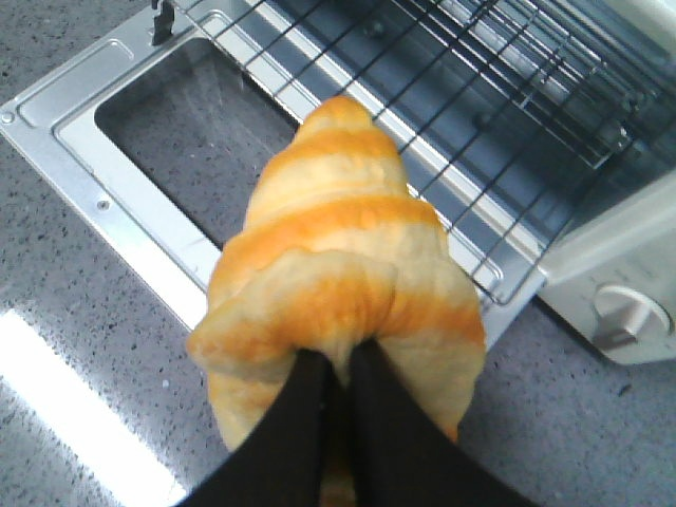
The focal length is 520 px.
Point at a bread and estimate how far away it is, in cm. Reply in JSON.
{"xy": [339, 261], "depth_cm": 11.6}
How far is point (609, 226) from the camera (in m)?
0.245
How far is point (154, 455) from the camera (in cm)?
27.6
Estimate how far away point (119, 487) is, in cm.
26.9
